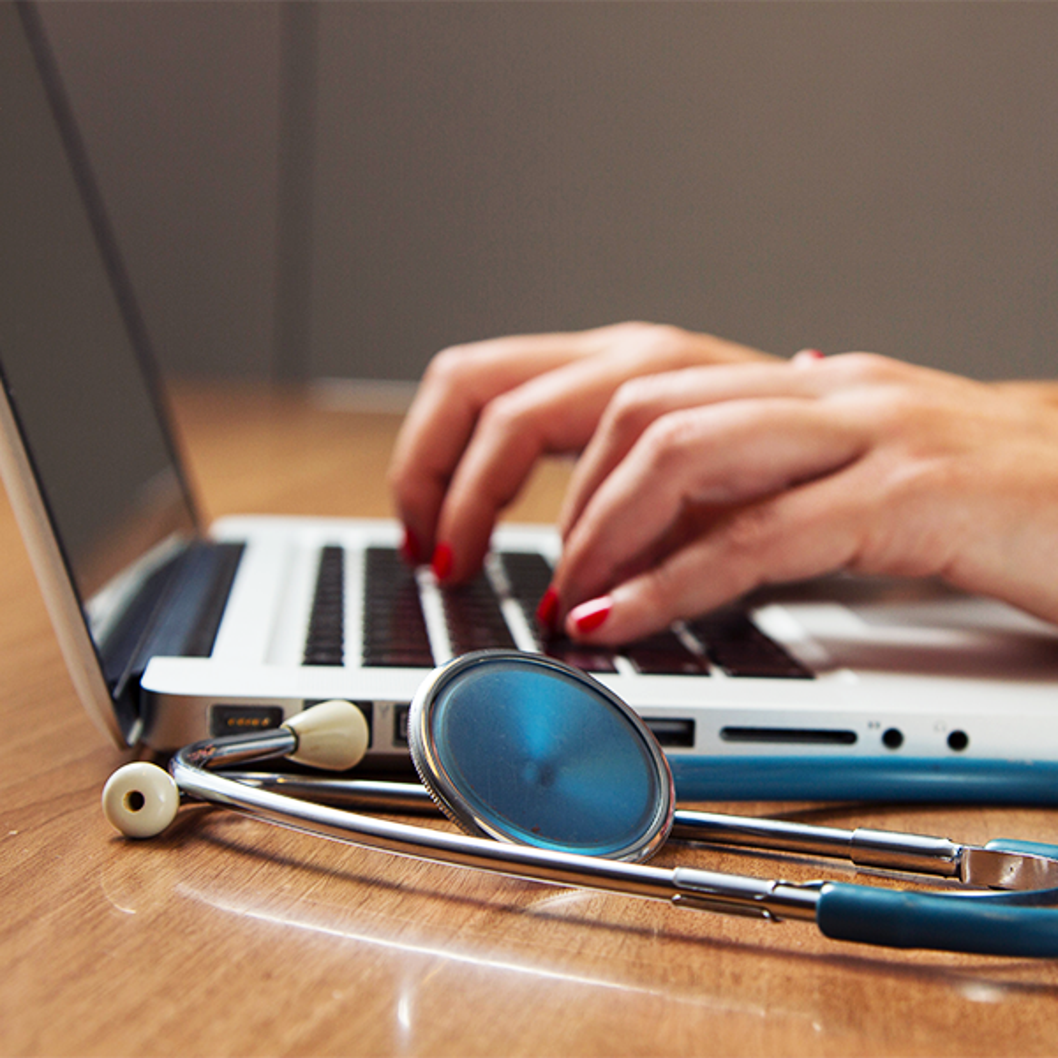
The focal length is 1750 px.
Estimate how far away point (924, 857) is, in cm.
27.1
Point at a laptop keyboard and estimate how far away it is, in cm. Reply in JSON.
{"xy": [492, 625], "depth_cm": 37.7}
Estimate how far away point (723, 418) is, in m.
0.367
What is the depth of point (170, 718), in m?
0.303
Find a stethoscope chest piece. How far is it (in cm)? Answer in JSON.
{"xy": [542, 757], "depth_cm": 27.7}
